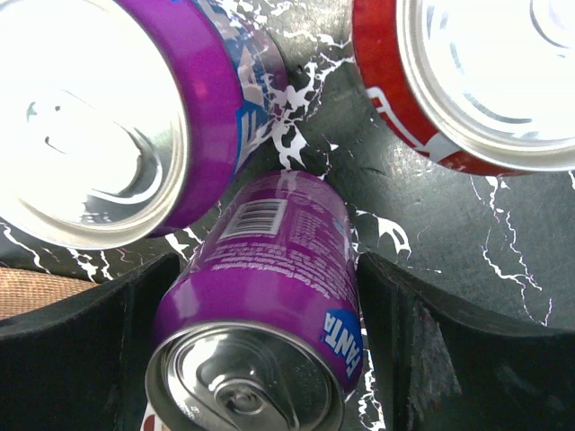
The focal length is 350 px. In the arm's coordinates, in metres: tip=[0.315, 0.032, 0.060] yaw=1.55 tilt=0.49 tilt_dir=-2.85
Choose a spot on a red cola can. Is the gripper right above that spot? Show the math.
Red cola can: at (468, 78)
Spot straight below the gripper: (268, 258)
Gap right in the picture ~ 0.044 m
Gap up in the picture ~ 0.074 m
Picture right, in the arm's axes = (cos(yaw), sin(yaw)) = (cos(1.55), sin(1.55)) = (0.021, 1.000)
Picture up, in the arm's axes = (-sin(yaw), cos(yaw)) = (-1.000, 0.021)
Move = gap right * picture right + gap up * picture up = 0.044 * (0.021, 1.000) + 0.074 * (-1.000, 0.021) = (-0.073, 0.046) m
Goal = tip + move = (0.315, 0.032) + (-0.073, 0.046) = (0.242, 0.078) m
Distance to move = sqrt((-0.073)**2 + 0.046**2) = 0.086 m
Lined up (within 0.02 m)? 0.086 >= 0.02, so no
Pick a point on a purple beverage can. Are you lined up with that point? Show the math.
Purple beverage can: at (258, 329)
Spot straight below the gripper: (268, 258)
Gap right in the picture ~ 0.011 m (measured parallel to the ground, though from here the point appears left of the landing spot)
Gap up in the picture ~ 0.020 m (measured parallel to the ground, though from here the point appears below the landing spot)
Picture right, in the arm's axes = (cos(yaw), sin(yaw)) = (cos(1.55), sin(1.55)) = (0.021, 1.000)
Picture up, in the arm's axes = (-sin(yaw), cos(yaw)) = (-1.000, 0.021)
Move = gap right * picture right + gap up * picture up = 0.011 * (0.021, 1.000) + 0.020 * (-1.000, 0.021) = (-0.020, 0.011) m
Goal = tip + move = (0.315, 0.032) + (-0.020, 0.011) = (0.295, 0.043) m
Distance to move = sqrt((-0.020)**2 + 0.011**2) = 0.023 m
Lined up (within 0.02 m)? 0.023 >= 0.02, so no
